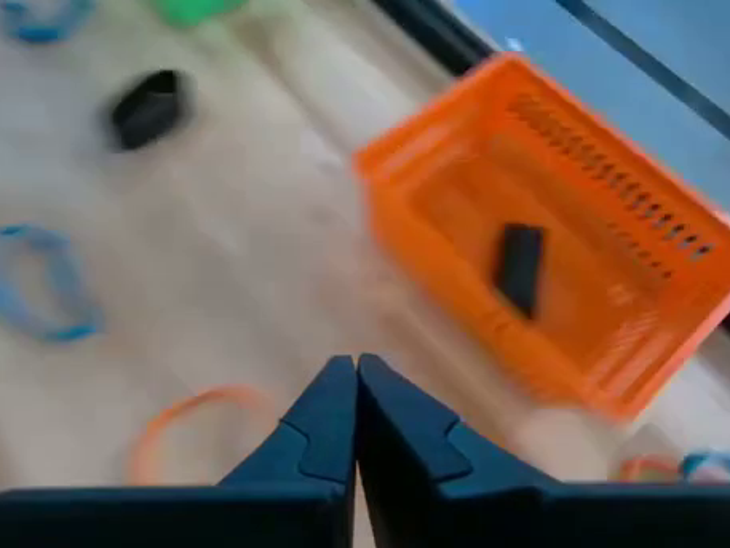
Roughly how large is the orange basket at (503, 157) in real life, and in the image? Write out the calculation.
Physical size ≈ 15.0 cm
Edges: (420, 114), (689, 355)
Size in the image = √((689 − 420)² + (355 − 114)²) = 361 px
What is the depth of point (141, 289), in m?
0.262
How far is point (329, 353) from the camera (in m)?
0.253
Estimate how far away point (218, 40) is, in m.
0.332
